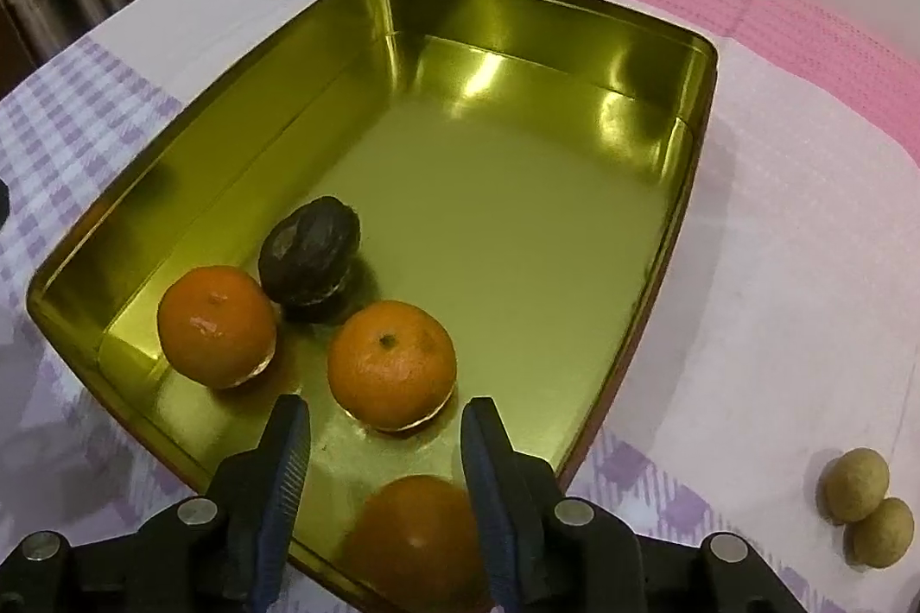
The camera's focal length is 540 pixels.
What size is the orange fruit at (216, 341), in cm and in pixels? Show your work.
Real size ≈ 4.0 cm
Opposite edges: (216, 266), (216, 388)
Size in the image = 388 − 266 = 122 px
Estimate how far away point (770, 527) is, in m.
0.123
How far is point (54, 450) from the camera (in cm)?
17.8
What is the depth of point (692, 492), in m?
0.136
